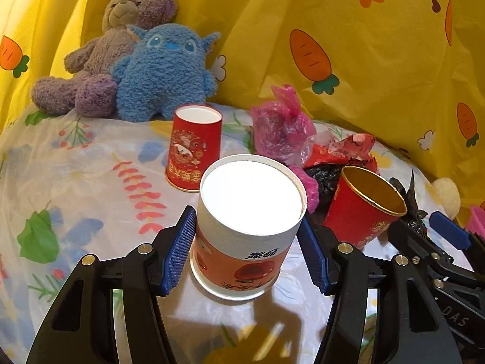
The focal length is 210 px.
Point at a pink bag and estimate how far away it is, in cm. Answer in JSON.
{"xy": [281, 132], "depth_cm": 29.0}
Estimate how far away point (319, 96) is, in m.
0.45
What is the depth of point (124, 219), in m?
0.17
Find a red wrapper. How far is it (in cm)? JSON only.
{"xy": [342, 149], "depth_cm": 24.3}
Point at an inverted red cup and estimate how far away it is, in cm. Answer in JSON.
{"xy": [194, 149], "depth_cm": 20.7}
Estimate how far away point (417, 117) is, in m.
0.34
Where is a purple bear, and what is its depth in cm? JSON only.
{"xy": [113, 55], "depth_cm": 34.1}
